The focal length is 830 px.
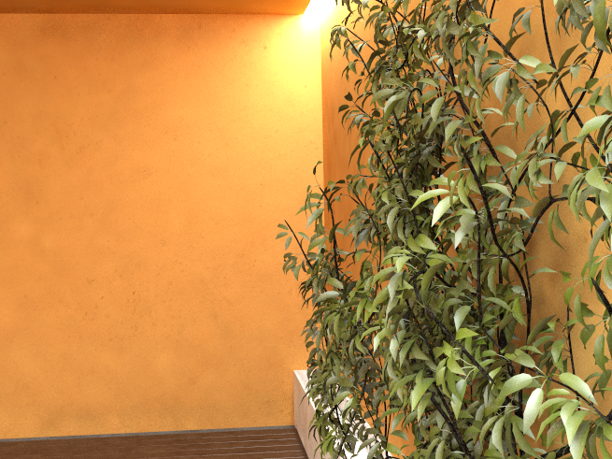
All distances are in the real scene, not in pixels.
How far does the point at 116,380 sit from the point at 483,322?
4637 millimetres

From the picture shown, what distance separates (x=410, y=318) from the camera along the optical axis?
67.8 inches

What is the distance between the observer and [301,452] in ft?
17.7

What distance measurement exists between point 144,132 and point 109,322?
1380 millimetres

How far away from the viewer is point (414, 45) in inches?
85.7

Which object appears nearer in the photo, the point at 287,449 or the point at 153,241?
the point at 287,449

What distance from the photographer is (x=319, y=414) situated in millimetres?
2649

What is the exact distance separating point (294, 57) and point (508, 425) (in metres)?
4.78

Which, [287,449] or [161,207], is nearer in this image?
[287,449]

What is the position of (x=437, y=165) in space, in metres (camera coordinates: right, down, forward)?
(0.35, -0.17, 2.20)

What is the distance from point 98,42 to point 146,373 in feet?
7.85

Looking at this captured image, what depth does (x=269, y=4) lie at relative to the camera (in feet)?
18.6

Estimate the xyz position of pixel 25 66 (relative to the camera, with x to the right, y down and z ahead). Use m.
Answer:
(-1.99, -1.15, 5.79)

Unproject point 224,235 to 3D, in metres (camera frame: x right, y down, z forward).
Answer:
(-0.59, 0.04, 6.00)

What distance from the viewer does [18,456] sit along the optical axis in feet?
17.7

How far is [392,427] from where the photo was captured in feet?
7.69

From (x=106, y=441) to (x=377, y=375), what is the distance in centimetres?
326

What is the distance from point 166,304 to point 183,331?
0.23 m

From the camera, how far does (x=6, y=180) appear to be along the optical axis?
5795mm

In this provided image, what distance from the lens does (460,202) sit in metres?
2.04

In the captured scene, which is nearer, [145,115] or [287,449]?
[287,449]
